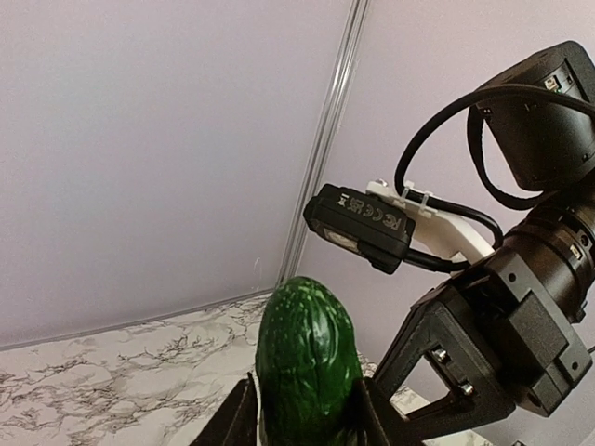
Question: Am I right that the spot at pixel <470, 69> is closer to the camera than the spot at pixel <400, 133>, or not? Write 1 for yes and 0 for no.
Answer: 1

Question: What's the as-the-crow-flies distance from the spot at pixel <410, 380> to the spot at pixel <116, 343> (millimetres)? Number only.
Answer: 611

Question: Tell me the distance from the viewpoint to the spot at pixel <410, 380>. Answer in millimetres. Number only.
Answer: 611

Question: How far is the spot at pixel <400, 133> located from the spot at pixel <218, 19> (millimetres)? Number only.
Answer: 427

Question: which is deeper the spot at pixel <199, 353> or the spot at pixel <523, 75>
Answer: spot at pixel <199, 353>

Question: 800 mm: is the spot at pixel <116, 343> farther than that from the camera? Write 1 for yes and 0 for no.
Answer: 0

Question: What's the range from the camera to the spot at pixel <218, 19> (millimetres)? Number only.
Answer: 456

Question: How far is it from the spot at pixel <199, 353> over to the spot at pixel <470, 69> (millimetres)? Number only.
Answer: 766

